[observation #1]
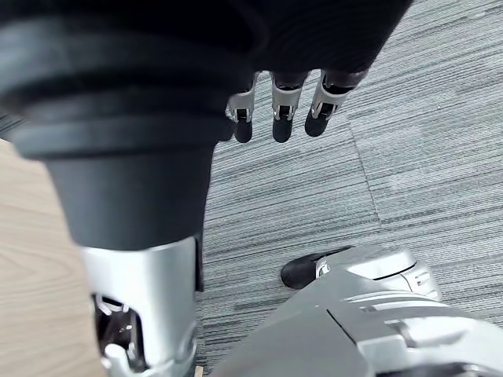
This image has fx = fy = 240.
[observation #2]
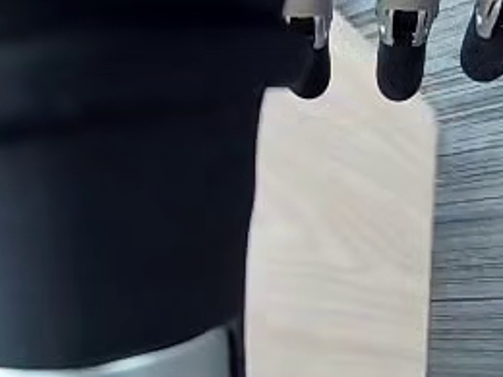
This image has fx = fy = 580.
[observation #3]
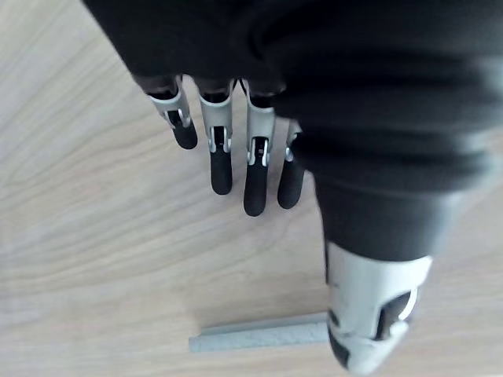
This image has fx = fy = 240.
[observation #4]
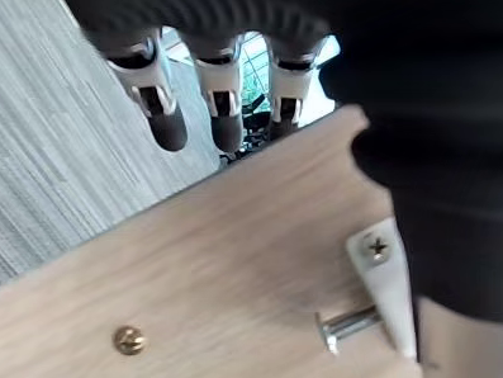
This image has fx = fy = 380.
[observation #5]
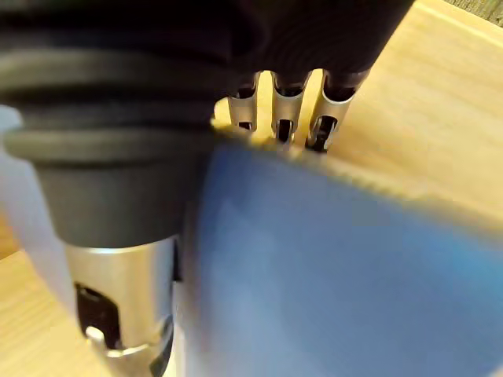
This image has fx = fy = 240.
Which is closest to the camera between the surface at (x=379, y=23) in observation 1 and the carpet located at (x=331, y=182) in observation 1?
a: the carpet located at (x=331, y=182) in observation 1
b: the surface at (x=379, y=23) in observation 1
b
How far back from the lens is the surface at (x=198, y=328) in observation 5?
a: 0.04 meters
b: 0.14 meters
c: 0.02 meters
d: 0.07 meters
b
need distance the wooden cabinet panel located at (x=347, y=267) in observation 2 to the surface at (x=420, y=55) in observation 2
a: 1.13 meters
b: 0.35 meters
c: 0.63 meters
b
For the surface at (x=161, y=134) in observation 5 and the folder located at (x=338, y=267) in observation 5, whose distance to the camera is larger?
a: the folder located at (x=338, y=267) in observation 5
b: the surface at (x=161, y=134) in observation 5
a
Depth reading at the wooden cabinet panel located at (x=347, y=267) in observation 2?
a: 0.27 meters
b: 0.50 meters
b
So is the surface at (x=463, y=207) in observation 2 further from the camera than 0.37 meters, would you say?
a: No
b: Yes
b
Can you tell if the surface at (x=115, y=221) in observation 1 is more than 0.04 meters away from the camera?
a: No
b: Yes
b
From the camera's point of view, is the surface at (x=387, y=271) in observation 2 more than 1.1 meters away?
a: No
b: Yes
a
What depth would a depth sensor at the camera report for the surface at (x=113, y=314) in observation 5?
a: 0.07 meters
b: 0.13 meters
a
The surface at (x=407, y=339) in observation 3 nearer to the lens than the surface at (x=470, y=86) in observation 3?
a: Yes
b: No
b
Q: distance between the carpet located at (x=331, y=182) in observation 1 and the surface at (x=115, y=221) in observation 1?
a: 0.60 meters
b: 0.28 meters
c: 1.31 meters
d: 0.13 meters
a
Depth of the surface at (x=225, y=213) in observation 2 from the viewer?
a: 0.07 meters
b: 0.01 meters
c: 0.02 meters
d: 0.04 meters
a
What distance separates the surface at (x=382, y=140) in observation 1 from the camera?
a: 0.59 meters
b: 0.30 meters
a
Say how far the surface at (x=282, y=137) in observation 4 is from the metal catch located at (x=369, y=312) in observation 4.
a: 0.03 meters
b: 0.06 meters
b
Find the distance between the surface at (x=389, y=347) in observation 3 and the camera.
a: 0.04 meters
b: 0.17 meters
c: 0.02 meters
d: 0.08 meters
d
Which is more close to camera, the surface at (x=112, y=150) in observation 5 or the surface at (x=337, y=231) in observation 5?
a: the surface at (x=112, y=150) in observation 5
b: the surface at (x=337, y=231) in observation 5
a
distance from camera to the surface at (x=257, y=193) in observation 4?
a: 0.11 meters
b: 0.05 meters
a
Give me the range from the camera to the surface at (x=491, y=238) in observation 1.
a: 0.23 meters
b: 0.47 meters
b
